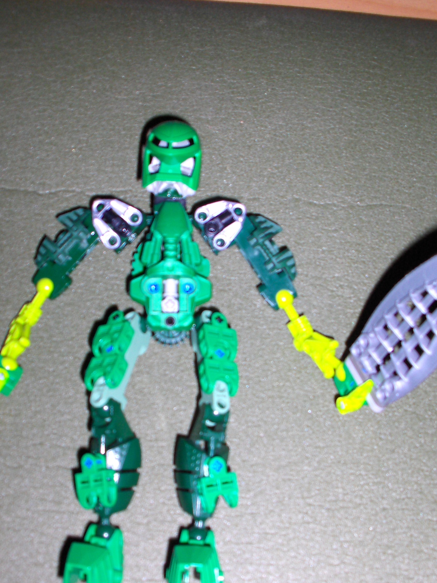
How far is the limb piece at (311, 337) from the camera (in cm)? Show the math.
Opposite edges: (275, 300), (345, 374)
True size: about 5.4 cm
Apparent size = sqrt((345 - 275)^2 + (374 - 300)^2) = 102 px
Focal length: about 570 px
Depth = focal length * true size / apparent size = 570 * 5.4 / 102 = 30.2 cm
